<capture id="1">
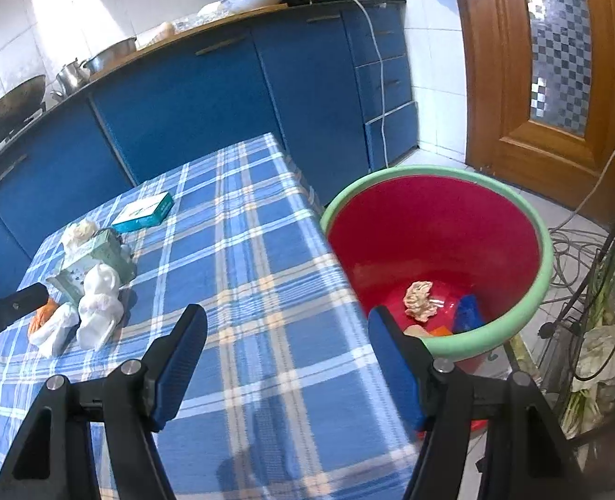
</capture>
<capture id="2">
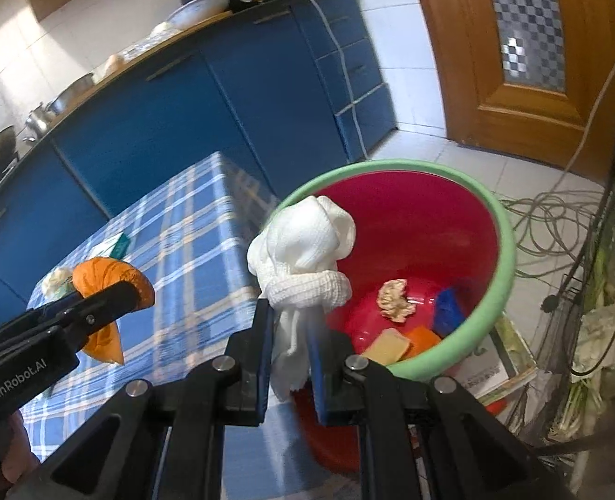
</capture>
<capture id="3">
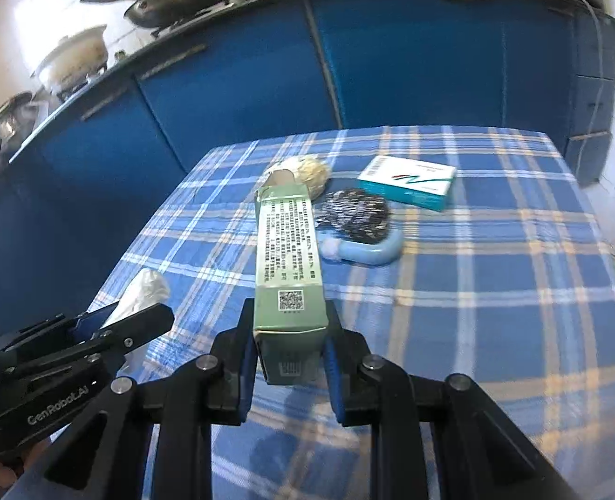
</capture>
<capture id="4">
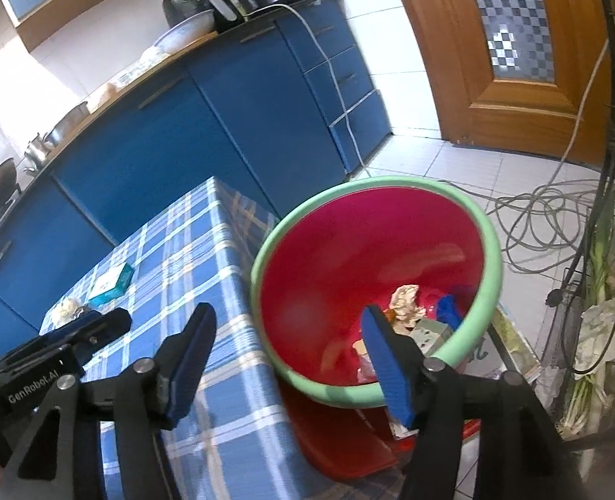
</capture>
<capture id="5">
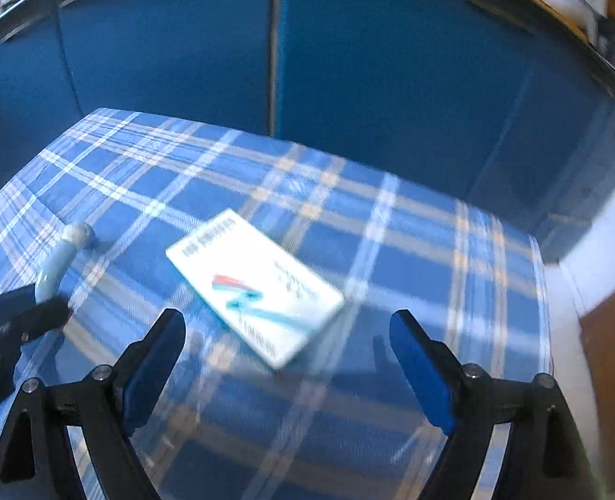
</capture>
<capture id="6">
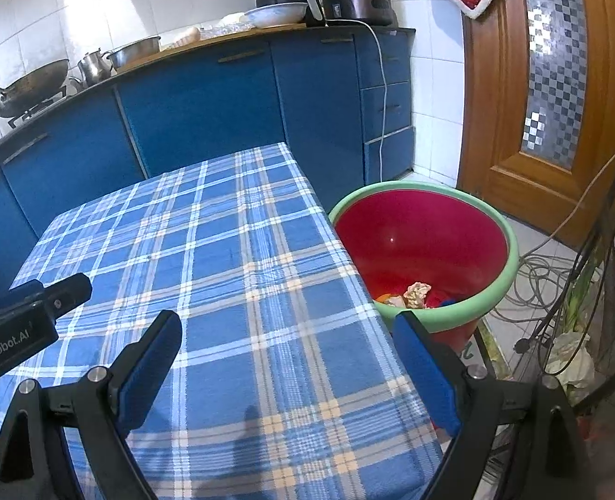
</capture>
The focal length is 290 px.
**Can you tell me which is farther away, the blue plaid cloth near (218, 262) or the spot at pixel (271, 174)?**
the spot at pixel (271, 174)

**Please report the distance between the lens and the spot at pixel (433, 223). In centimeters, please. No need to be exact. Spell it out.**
forty-two centimetres

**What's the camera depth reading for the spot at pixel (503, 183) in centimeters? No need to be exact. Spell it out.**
one hundred two centimetres

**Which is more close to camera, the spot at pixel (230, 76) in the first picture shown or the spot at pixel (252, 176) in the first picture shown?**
the spot at pixel (252, 176) in the first picture shown

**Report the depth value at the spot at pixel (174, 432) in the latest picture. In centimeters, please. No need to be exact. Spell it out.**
fifteen centimetres

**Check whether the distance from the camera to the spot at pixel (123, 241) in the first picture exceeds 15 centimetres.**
yes

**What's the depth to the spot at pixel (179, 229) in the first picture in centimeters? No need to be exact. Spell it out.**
thirty-one centimetres

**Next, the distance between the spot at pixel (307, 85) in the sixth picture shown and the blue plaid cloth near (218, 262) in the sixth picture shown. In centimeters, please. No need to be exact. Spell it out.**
eighty centimetres

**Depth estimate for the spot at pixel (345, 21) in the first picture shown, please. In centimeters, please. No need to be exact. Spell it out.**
seventy-six centimetres

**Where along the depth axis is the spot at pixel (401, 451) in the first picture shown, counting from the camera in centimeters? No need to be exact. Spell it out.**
twelve centimetres

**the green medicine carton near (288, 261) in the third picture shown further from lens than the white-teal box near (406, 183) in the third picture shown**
no

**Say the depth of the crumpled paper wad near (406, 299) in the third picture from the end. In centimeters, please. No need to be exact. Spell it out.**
forty-three centimetres

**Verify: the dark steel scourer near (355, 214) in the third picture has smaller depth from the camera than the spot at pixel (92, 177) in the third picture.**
yes

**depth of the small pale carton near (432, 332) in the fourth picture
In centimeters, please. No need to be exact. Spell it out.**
thirty-five centimetres

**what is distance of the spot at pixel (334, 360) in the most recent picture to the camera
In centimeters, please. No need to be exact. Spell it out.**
nineteen centimetres

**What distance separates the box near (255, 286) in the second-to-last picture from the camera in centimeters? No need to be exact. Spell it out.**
fourteen centimetres

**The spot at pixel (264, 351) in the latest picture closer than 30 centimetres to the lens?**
yes

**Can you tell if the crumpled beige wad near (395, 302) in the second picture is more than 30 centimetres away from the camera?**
yes

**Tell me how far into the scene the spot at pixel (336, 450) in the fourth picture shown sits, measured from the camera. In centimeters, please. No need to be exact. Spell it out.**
twenty-one centimetres

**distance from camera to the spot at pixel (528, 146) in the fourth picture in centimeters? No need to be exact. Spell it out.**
eighty-two centimetres

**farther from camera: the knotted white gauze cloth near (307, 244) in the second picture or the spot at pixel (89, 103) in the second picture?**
the spot at pixel (89, 103) in the second picture

